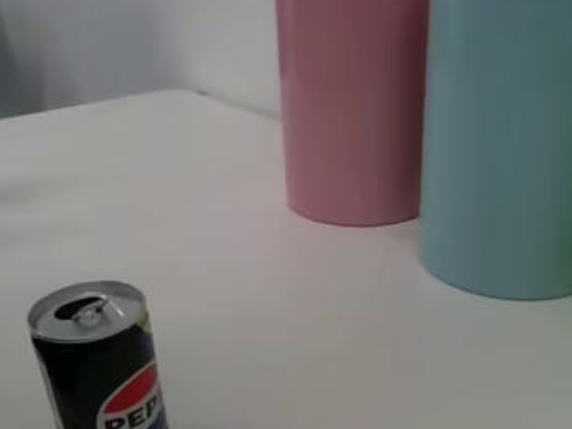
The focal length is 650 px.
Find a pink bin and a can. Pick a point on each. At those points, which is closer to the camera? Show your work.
Pink bin: pixel (351, 53), depth: about 53.8 cm
Can: pixel (98, 365), depth: about 28.0 cm
Compare the depths: 28.0 < 53.8
Closer to the camera: can
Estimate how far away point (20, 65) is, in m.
1.824
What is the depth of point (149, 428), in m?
0.313
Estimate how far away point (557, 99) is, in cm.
41.9
